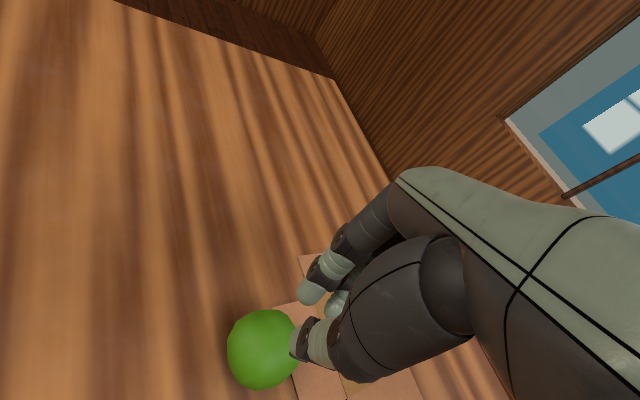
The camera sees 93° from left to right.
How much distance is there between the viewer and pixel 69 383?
198 mm

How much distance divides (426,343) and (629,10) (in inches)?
88.17

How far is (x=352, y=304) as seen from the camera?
109 millimetres

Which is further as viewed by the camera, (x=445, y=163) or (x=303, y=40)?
(x=303, y=40)

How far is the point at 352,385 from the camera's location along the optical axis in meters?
0.30

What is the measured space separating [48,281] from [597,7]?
234.5 cm

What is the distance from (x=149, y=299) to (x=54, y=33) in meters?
0.33

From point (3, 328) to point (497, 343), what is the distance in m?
0.28

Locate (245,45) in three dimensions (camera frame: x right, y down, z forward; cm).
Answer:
(-59.0, -122.3, 241.0)

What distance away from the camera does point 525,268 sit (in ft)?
0.22

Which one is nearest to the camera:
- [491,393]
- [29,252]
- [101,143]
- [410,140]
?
[29,252]

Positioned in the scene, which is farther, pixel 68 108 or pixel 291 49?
pixel 291 49

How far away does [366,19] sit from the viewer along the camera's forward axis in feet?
9.04

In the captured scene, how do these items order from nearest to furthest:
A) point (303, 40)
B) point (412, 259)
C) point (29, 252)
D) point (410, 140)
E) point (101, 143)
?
point (412, 259)
point (29, 252)
point (101, 143)
point (410, 140)
point (303, 40)

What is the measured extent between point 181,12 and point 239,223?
245.0 centimetres

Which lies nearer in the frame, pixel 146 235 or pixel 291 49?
pixel 146 235

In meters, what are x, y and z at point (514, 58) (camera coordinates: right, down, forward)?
(1.178, -0.857, 1.844)

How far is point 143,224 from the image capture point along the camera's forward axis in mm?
282

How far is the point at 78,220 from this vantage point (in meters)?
0.25

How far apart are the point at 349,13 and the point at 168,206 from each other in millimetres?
3205

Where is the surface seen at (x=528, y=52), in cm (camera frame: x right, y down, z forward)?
(122.5, -86.7, 178.9)

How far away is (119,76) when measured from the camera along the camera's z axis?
364 mm

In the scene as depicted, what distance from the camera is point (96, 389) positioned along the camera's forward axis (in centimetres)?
20.3
